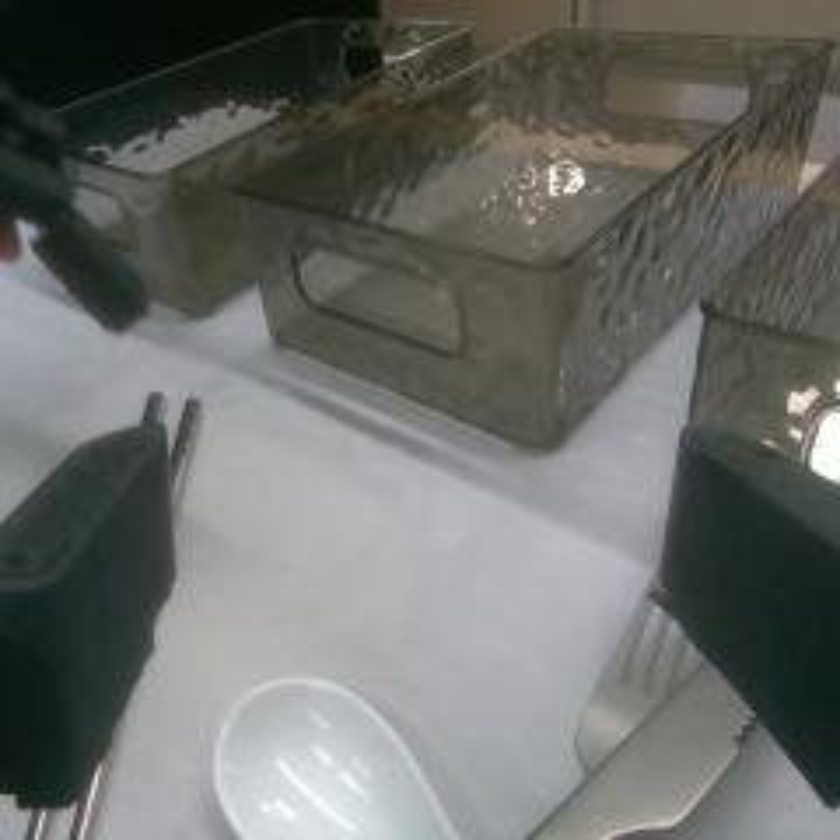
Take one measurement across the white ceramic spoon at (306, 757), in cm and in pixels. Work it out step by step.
Real span ≈ 5.2 cm
Endpoints: (215, 757), (414, 757)
Span in pixels = 414 - 215 = 199 px
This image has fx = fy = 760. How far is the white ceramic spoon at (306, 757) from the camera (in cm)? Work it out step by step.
Distance from the camera = focal length · real span / span in pixels = 760 · 5.2 / 199 = 19.9 cm
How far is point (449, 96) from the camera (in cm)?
39.8
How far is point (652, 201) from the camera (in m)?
0.26
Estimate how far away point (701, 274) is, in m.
0.33
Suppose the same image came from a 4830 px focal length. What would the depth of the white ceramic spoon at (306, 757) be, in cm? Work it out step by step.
Distance from the camera = focal length · real span / span in pixels = 4830 · 5.2 / 199 = 126.2 cm
